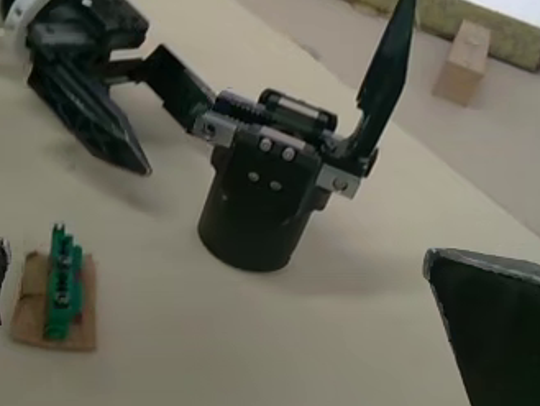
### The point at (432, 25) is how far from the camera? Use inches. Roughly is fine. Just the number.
30

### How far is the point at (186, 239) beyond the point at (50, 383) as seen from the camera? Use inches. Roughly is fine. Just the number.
3

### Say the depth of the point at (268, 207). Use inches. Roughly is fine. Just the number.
10

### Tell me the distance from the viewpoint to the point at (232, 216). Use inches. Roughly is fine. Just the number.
11

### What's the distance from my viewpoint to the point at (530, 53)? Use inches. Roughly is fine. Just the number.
29

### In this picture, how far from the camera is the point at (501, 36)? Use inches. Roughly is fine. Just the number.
30

